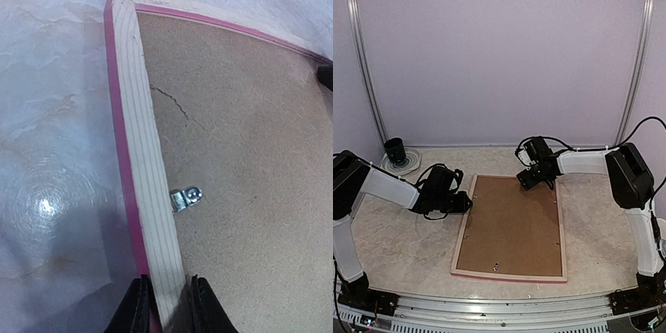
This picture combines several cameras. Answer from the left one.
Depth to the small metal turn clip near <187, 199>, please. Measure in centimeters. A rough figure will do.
About 11 centimeters
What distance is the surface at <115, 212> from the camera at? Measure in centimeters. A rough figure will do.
About 11 centimeters
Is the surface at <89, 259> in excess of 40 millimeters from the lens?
Yes
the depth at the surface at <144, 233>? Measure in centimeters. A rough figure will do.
About 9 centimeters
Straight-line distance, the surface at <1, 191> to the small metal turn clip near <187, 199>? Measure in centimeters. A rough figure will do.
About 8 centimeters
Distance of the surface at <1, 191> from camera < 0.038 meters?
No
